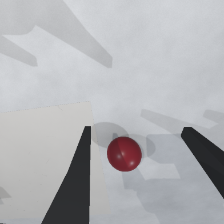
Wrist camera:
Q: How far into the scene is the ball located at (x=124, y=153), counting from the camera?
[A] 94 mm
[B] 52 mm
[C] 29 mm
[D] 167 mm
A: [D] 167 mm
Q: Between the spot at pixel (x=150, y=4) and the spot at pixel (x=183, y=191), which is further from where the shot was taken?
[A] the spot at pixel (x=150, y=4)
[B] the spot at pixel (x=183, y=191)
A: [B] the spot at pixel (x=183, y=191)
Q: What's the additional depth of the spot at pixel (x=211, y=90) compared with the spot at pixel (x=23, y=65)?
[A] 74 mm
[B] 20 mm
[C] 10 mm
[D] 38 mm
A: [D] 38 mm
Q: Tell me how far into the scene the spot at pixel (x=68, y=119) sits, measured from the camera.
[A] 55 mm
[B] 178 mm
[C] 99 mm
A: [B] 178 mm
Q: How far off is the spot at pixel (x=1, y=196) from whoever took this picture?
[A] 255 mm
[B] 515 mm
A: [A] 255 mm
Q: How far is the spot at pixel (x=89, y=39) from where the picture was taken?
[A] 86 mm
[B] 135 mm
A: [B] 135 mm
